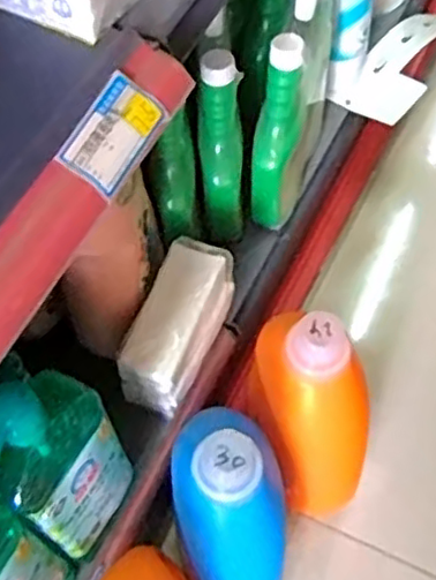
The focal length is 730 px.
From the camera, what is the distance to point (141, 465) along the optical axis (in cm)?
69.4

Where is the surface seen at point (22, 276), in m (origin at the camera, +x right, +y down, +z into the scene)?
(-0.104, -0.007, 0.387)

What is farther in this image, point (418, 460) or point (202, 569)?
point (418, 460)

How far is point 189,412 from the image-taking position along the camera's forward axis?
2.411 feet

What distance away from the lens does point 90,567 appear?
0.65 m

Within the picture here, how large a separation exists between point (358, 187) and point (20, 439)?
2.412 feet

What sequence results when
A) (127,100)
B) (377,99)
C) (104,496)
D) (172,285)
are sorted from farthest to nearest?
1. (377,99)
2. (172,285)
3. (104,496)
4. (127,100)

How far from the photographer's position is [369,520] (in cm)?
84.4

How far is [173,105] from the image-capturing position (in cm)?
45.3

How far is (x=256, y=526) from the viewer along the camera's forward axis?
2.062 ft

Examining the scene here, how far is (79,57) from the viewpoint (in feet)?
1.51

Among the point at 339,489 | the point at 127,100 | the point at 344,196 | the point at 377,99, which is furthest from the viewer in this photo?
the point at 344,196

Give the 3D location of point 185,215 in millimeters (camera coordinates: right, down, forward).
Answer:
(-34, -76, 738)

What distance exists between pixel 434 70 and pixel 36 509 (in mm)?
951

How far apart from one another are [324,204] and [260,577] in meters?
0.54

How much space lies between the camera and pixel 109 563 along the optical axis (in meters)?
0.65

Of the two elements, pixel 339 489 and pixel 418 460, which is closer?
pixel 339 489

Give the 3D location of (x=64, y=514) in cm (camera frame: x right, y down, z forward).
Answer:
(-11.3, 16.4, 53.6)

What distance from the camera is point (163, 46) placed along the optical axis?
46.5 centimetres

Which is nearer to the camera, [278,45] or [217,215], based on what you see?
[278,45]

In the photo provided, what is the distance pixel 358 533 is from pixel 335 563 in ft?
0.14

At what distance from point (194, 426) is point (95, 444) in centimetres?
15.8

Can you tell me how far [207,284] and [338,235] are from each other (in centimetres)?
41.6
